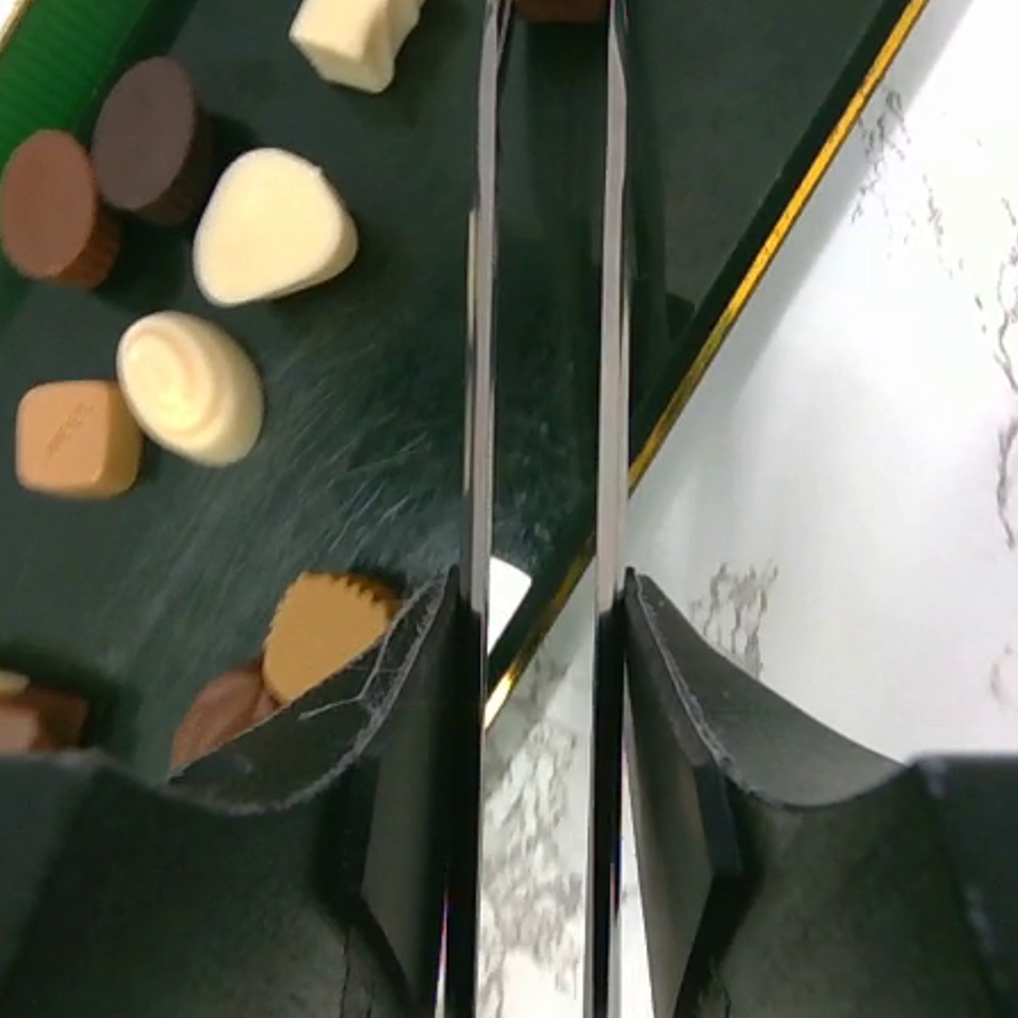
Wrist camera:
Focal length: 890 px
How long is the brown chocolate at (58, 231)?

0.04 metres.

